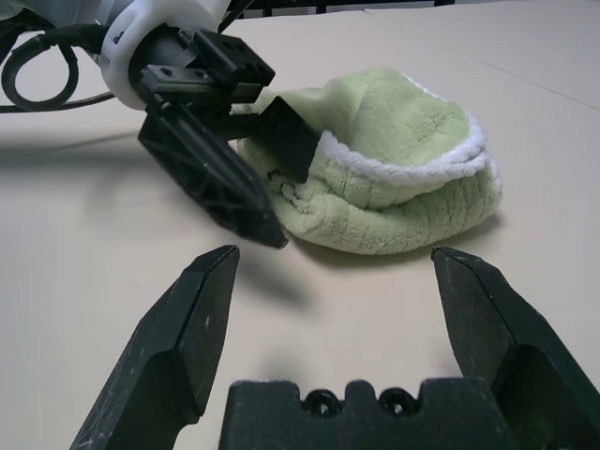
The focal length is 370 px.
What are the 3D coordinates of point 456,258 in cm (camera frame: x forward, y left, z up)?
(10.7, -4.6, -0.8)

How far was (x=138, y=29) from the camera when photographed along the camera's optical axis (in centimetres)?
16.9

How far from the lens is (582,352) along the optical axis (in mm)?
165

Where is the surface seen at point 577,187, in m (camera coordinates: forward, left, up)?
(0.272, -0.209, 0.032)

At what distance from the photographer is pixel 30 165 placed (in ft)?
0.827

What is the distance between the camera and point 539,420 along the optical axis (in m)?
0.072

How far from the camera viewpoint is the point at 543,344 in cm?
7.5

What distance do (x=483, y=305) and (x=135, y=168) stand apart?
237mm

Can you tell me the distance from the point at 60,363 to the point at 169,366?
10.0cm

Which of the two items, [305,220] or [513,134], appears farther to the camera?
[513,134]

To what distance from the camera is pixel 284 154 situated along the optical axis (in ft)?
0.682

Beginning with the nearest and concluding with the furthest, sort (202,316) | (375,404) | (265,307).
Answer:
(375,404), (202,316), (265,307)

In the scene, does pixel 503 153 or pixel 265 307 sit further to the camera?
pixel 503 153

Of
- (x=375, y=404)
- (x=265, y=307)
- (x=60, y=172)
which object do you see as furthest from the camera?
(x=60, y=172)

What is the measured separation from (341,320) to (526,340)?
0.331ft

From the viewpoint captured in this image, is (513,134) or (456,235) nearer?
(456,235)

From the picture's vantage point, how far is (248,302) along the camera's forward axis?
0.177 meters

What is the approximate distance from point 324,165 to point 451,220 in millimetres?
76

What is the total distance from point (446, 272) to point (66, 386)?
0.476ft

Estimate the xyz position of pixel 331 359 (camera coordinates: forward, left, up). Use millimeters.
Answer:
(157, -15, -55)

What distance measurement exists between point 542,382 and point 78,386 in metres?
0.152

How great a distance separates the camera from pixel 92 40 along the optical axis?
18.3cm

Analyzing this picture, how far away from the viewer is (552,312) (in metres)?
0.180
